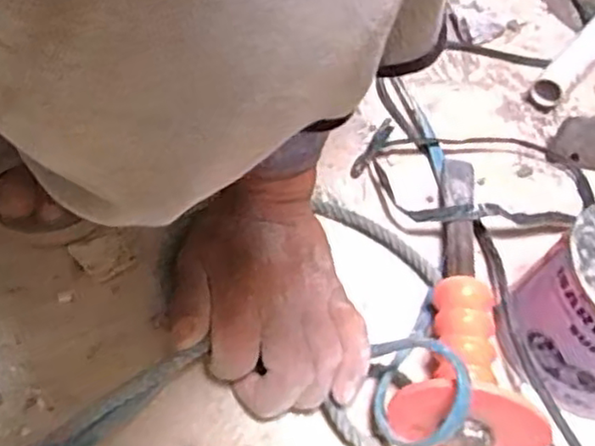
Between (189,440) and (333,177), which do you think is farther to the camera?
(333,177)

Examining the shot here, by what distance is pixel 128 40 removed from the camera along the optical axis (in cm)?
10.3

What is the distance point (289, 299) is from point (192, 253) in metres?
0.063

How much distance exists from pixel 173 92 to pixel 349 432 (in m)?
0.300

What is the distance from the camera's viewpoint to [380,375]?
40.0 cm

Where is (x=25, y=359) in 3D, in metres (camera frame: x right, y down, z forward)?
(-0.161, 0.081, 0.367)

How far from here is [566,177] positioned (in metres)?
0.540

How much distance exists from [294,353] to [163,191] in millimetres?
233

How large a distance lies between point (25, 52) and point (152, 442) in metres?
0.296

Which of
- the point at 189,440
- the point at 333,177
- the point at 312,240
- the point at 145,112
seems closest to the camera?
the point at 145,112

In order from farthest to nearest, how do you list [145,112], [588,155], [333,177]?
[588,155], [333,177], [145,112]

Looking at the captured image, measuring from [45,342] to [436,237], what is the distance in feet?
0.904

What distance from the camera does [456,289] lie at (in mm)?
420

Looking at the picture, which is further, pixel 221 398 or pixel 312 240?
pixel 312 240

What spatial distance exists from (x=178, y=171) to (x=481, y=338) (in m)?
0.298

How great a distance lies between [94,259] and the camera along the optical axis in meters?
0.410

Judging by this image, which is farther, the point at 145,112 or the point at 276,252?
the point at 276,252

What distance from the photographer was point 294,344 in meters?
0.361

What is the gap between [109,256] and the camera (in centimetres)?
41.3

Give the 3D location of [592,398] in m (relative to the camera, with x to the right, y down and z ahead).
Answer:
(0.161, 0.097, 0.411)

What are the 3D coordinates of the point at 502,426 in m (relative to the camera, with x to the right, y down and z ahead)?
(0.096, 0.099, 0.350)

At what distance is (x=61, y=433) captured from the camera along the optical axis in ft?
0.985

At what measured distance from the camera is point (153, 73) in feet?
0.356
